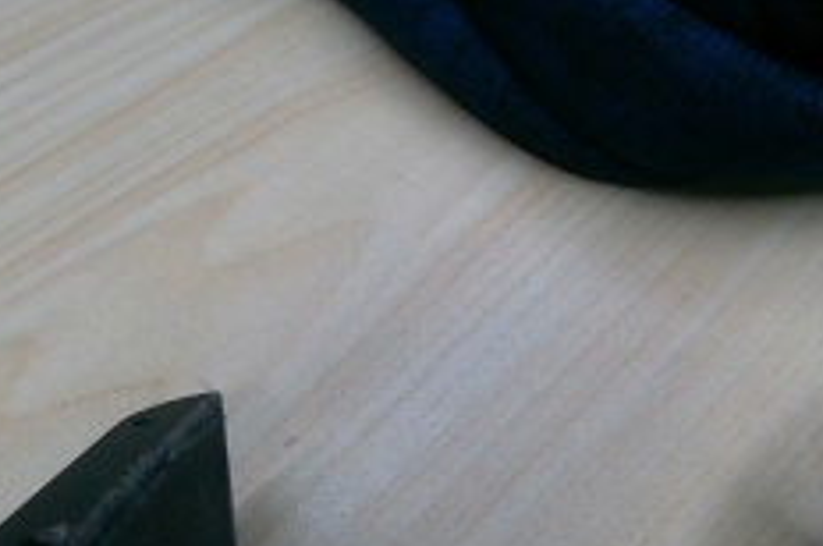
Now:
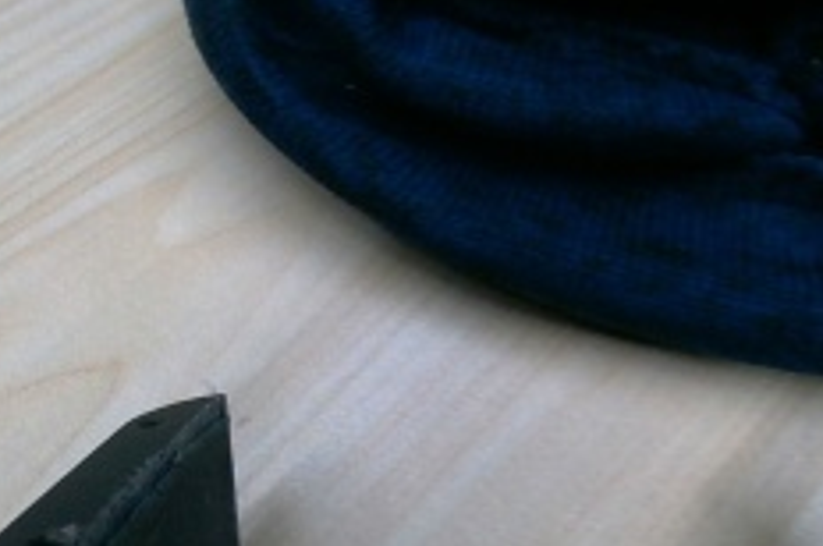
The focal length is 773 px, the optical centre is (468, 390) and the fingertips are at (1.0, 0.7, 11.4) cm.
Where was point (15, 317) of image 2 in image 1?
[59, 334]
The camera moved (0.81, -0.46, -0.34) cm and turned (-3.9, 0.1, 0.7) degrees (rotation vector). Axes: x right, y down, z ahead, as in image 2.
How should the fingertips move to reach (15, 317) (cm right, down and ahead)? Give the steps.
In image 1: (59, 334)
Lens distortion: small
Corrected for the turn = (59, 334) rotated by (3.9, -0.1, -0.7) degrees = (53, 286)
Disparity in x = 53 - 15 = 38 px
Pixels from centre = 53 - 468 = -415 px
Depth = (focal length * move right - pixels from centre * move ahead) / disparity = (773 * 0.81 - (-415) * (-0.34)) / 38 = (626.13 - 141.1) / 38 = 485.03 / 38 = 12.8 cm
Right of the camera = (x - centre x) * depth / focal length = (15 - 468) * 12.8 / 773 = -7.5 cm
Down from the camera = (y - centre y) * depth / focal length = (317 - 390) * 12.8 / 773 = -1.2 cm
From the fingertips = (right, down, depth) - fingertips = (-7.5, -1.2, 12.8) - (1.0, 0.7, 11.4) = (-8.5, -1.9, 1.4) cm
Between the fingers? no
